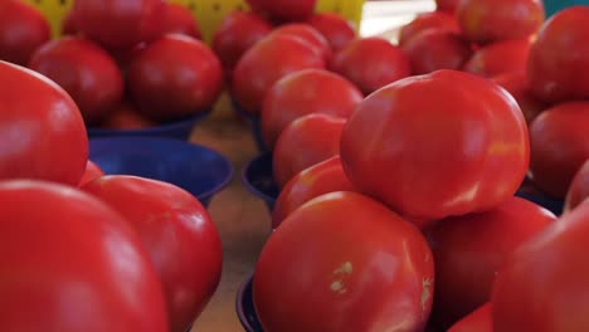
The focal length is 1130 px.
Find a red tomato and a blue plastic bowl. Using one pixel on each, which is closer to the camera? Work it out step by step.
Red tomato: at (437, 145), depth ≈ 51.5 cm
Blue plastic bowl: at (164, 162), depth ≈ 75.8 cm
Compare the depths: 51.5 < 75.8
Closer: red tomato
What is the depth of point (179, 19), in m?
0.93
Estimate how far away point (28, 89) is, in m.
0.49
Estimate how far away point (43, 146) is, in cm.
48.8
